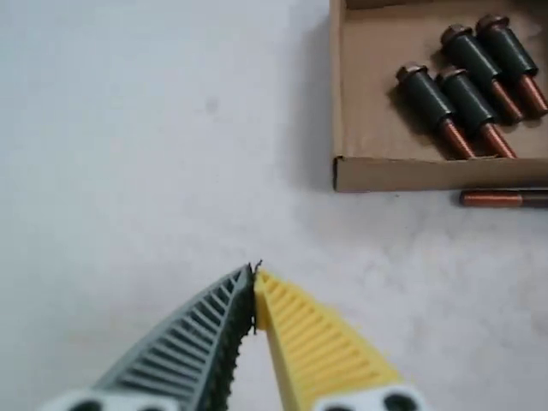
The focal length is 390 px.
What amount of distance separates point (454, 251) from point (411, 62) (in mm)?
150

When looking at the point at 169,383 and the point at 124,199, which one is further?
the point at 124,199

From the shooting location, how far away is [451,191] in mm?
250

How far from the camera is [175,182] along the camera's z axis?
0.285m

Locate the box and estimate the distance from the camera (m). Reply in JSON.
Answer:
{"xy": [402, 174], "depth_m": 0.231}

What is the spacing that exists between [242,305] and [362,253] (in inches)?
5.54

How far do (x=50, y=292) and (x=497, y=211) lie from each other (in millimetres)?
292

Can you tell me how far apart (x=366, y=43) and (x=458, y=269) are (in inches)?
7.36

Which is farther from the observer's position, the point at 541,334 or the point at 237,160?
the point at 237,160

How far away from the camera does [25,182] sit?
1.004 feet

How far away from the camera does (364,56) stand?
0.301 meters

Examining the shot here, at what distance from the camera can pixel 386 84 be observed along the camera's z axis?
0.287 metres

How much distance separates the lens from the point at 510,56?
259mm

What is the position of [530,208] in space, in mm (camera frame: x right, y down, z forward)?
(157, -1, 237)

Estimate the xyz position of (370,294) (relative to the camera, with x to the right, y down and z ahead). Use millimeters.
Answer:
(57, 50, 228)

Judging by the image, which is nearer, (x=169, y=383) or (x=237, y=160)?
(x=169, y=383)

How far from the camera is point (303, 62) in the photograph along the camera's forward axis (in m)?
0.316

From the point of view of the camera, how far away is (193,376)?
0.272ft
